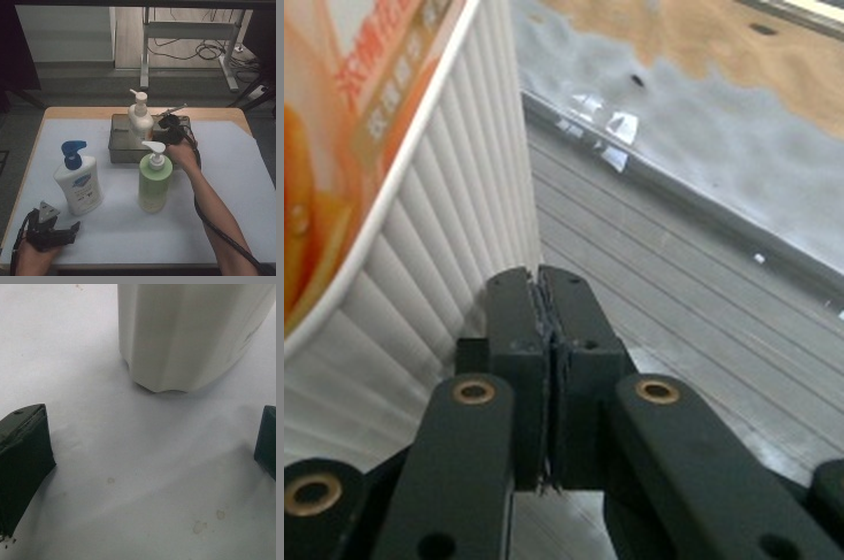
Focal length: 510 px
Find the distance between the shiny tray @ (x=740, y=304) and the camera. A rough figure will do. 7 inches
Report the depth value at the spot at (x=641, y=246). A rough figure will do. 7 inches
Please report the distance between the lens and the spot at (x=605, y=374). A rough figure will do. 3 inches
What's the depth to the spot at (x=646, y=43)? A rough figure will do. 6 inches
